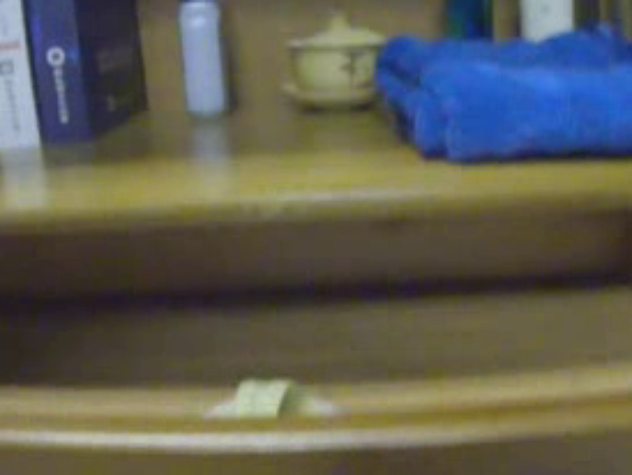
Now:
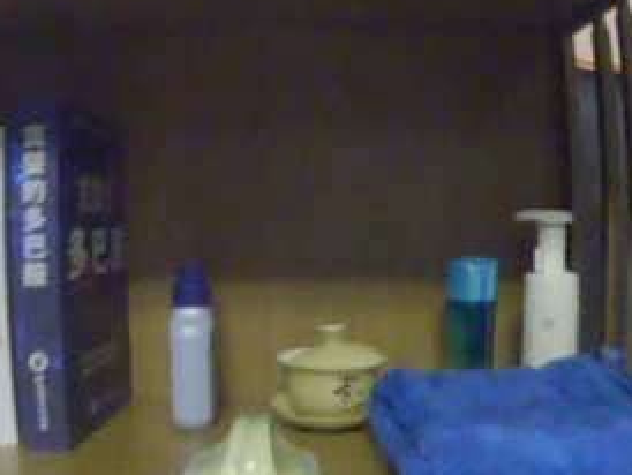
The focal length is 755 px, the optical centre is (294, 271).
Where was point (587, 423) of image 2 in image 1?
[582, 67]
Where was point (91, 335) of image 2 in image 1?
[105, 36]
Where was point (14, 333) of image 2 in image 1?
[31, 33]
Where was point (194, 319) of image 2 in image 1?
[202, 11]
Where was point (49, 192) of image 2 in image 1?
out of view
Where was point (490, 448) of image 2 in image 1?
[487, 76]
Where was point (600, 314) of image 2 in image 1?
[593, 4]
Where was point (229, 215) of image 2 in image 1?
out of view
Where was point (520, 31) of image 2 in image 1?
out of view
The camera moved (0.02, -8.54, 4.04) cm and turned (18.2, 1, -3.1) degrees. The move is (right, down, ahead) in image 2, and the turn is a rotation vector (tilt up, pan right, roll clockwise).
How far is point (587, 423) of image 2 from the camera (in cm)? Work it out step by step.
In image 1: (582, 67)
Lens distortion: too large to triangulate
Estimated depth ≈ 38.3 cm
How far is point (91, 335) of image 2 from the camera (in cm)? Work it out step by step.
In image 1: (105, 36)
Lens distortion: too large to triangulate
Estimated depth ≈ 54.5 cm
